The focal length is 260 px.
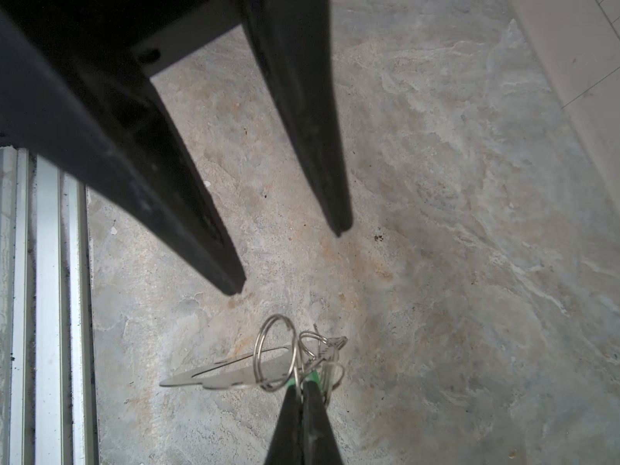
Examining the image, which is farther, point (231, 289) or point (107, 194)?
point (231, 289)

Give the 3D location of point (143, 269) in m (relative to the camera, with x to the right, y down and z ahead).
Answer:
(-0.179, 0.038, 0.268)

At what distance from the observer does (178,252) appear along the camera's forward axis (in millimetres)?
62

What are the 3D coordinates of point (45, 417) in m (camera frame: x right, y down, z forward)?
(-0.240, 0.156, 0.212)

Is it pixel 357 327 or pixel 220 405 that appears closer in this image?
pixel 220 405

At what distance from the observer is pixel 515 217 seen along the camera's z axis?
382 millimetres

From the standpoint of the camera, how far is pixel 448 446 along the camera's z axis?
0.274m

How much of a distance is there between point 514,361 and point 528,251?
0.139m

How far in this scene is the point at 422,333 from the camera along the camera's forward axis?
0.306 m

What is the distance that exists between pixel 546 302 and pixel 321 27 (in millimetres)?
443

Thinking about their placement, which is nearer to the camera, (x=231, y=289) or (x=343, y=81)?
(x=231, y=289)

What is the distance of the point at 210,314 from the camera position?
267mm

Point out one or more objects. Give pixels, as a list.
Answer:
- keys (247, 377)

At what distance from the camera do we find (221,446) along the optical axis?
0.234 meters

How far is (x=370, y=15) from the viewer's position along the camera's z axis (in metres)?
0.450

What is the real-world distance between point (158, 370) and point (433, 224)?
0.357 metres

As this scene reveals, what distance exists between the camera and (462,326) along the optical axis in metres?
0.318

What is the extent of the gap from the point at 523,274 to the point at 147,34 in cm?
44.3
